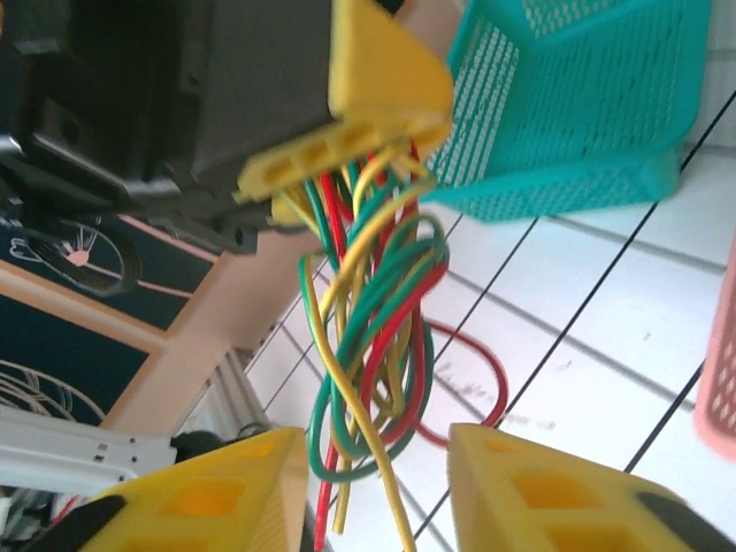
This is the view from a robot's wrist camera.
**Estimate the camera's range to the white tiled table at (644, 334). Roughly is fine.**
Approximately 35 cm

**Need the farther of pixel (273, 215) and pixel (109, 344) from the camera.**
Pixel (109, 344)

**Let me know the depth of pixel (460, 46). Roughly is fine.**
Approximately 54 cm

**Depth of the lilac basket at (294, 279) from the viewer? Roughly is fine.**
I don't see the lilac basket anywhere in the frame.

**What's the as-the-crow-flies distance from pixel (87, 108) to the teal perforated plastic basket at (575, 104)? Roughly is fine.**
Approximately 52 cm

